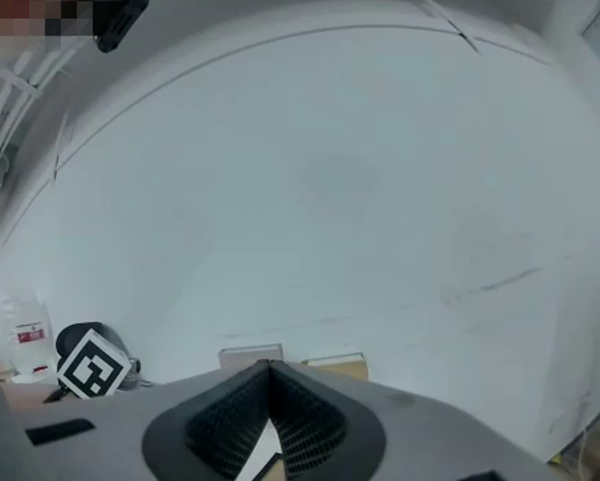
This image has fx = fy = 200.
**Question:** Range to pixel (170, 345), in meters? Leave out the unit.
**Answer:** 0.505

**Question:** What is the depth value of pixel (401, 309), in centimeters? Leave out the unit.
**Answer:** 47.2

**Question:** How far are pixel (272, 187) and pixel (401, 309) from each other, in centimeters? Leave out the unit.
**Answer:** 47.4

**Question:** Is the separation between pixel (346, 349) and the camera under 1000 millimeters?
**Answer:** yes

